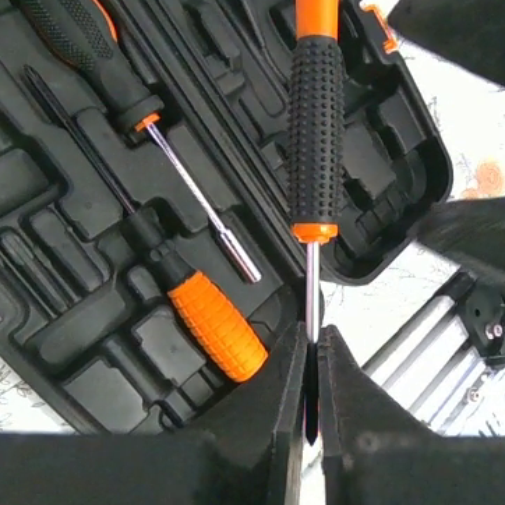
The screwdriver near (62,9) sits 25 centimeters from the camera.
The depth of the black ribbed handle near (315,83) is 12 centimeters.
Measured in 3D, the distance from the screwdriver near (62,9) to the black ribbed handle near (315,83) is 19 centimeters.
